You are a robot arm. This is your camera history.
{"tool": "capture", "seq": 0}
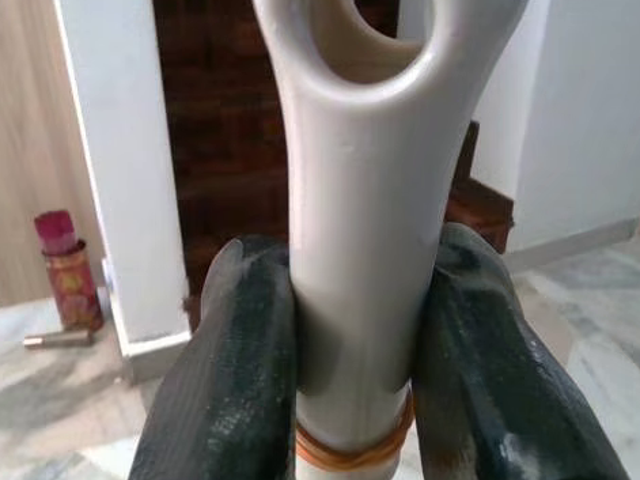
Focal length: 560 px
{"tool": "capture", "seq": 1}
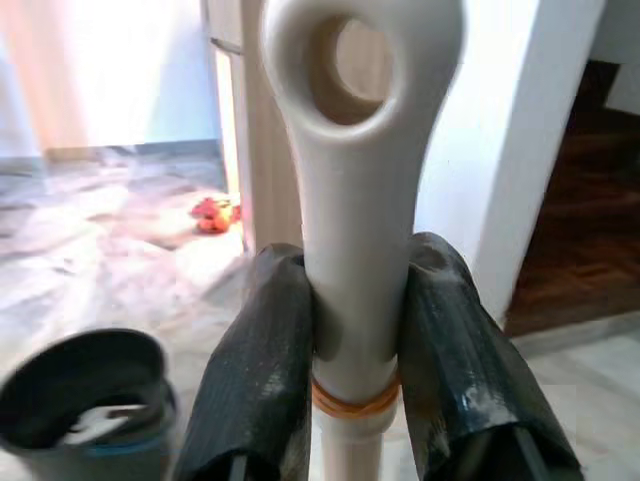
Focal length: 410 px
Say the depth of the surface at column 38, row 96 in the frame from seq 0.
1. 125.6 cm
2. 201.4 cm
1
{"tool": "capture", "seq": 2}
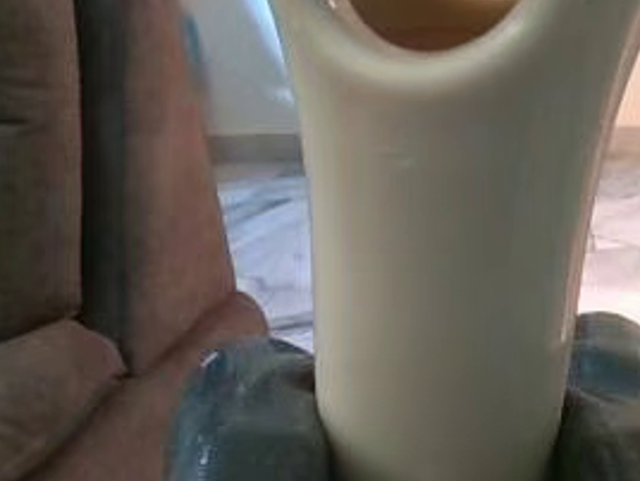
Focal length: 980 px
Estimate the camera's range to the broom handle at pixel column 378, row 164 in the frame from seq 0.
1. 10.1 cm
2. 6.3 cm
2
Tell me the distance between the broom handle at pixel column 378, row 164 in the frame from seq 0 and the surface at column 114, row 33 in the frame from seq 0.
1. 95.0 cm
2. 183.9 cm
1
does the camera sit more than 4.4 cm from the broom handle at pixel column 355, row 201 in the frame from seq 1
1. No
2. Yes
2
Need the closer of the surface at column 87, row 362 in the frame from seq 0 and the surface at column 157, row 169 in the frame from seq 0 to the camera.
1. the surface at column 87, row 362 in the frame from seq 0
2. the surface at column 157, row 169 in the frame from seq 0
2
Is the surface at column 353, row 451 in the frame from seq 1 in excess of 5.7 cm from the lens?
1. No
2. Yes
2
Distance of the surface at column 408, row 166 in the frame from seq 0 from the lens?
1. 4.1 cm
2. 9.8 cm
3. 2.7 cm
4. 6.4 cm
4
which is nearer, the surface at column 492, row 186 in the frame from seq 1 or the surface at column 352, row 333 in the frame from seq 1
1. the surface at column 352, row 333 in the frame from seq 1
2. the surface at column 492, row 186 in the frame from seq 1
1
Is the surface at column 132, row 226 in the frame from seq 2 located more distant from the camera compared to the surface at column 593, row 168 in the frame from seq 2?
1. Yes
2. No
1
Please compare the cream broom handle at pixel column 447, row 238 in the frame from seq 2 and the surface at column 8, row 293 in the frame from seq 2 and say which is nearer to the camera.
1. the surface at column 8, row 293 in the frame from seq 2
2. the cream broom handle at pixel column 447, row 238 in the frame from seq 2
2
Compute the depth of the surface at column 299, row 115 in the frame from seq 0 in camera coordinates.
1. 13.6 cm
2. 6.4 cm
2
